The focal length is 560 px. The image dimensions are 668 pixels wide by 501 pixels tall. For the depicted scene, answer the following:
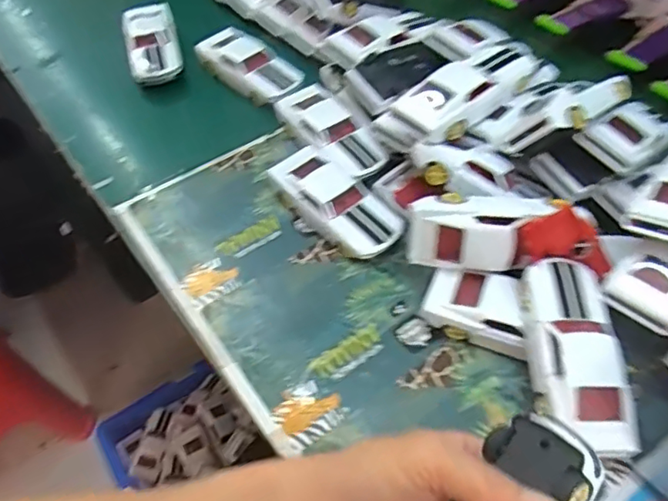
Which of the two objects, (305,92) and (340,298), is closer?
(340,298)

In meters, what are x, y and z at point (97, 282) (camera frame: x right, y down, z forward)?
(-0.577, 0.078, 1.390)

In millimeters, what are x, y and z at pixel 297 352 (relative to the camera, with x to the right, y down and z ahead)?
(-28, 78, 429)

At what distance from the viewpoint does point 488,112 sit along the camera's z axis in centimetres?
47.4

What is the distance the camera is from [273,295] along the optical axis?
0.462m

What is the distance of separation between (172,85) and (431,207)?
0.393m

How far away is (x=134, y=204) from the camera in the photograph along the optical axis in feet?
1.727

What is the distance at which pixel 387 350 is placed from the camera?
1.396 feet

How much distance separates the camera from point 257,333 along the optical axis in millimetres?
441

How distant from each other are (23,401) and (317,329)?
30.38 inches

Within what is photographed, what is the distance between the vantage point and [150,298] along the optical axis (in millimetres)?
1350

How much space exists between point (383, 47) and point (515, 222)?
24.7 cm

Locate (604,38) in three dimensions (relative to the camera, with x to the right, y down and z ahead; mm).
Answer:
(336, -263, 694)

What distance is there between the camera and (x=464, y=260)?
0.418 meters

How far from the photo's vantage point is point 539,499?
24.5 cm

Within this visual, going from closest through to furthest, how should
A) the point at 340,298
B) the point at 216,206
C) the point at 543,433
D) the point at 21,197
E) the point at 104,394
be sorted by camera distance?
the point at 543,433 → the point at 340,298 → the point at 216,206 → the point at 21,197 → the point at 104,394

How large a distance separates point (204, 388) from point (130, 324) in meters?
0.351

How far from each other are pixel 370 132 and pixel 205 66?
22.9cm

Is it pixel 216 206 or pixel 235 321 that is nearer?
pixel 235 321

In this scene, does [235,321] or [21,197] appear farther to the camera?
[21,197]

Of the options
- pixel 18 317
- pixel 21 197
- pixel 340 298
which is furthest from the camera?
pixel 18 317

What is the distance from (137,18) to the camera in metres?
0.673

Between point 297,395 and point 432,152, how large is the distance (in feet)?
0.717
